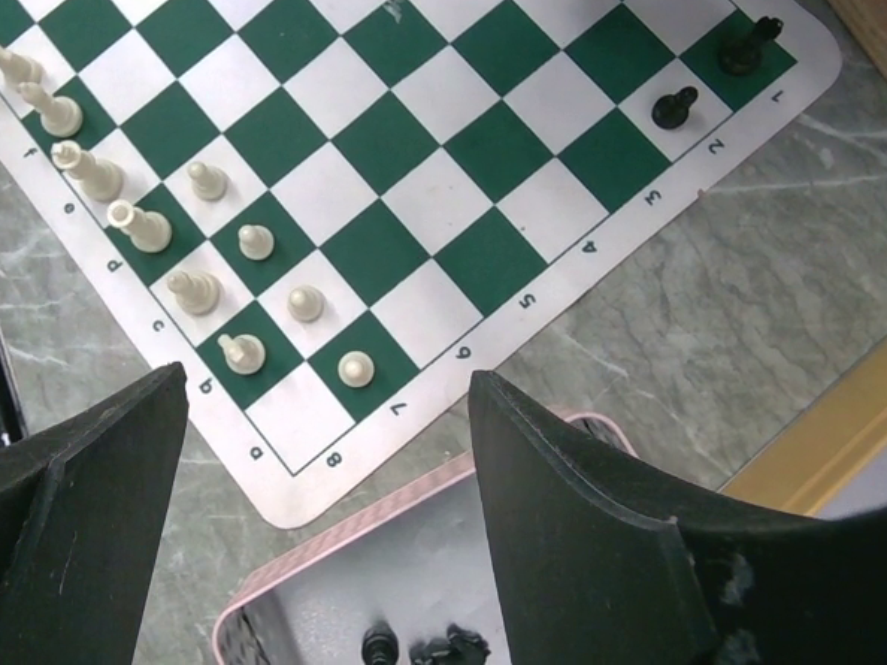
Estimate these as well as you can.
Bucketing x into two bins where bin 0 is the right half, which does the black chessman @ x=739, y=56 fall in, column 0 or column 1? Answer: Column 0.
If the gripper moves right in the camera's view, relative to the black chessman is it heading toward it or away from it? Answer: Toward it.
Which side of the black chessmen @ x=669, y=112 is its near side to the gripper, left or right, as the camera sees it? Answer: Left.
